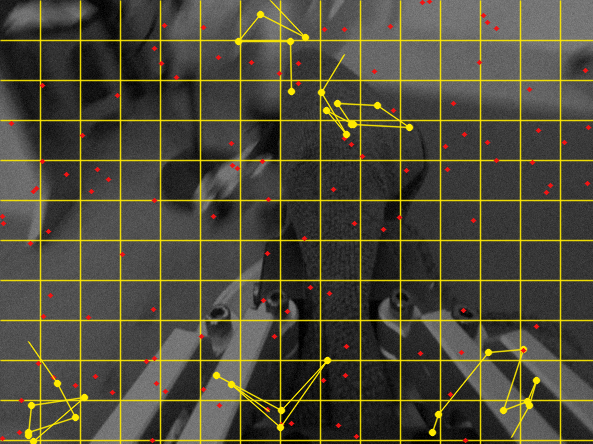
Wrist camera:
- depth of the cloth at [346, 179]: 111 mm
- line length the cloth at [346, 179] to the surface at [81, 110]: 1920 mm
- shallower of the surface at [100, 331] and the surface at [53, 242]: the surface at [100, 331]
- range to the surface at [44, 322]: 1017 mm
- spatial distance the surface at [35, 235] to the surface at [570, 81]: 1682 mm
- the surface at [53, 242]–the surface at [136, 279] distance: 442 mm
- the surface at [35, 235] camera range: 1222 mm
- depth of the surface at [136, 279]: 1124 mm
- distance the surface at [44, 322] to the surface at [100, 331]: 209 mm
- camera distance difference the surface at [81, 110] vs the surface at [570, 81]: 1110 mm
